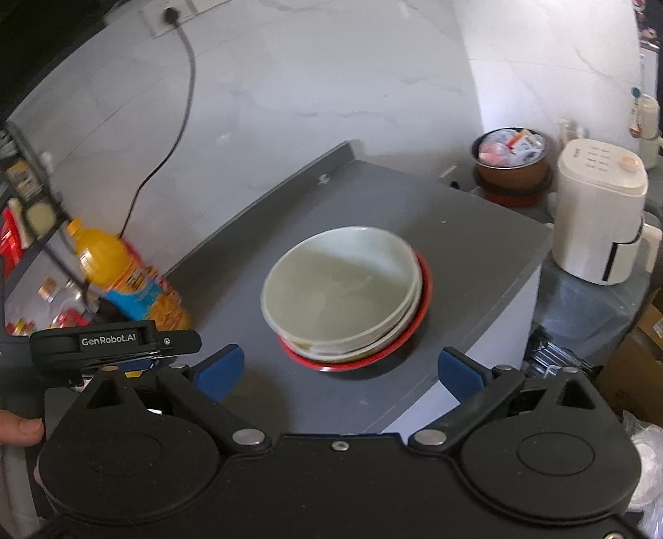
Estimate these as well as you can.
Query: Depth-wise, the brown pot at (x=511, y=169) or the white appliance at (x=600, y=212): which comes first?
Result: The white appliance.
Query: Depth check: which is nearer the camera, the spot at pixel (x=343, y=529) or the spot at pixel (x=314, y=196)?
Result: The spot at pixel (x=343, y=529).
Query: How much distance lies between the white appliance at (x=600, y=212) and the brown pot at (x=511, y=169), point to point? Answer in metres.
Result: Roughly 0.307 m.
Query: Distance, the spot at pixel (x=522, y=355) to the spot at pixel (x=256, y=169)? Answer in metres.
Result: Roughly 0.699 m.
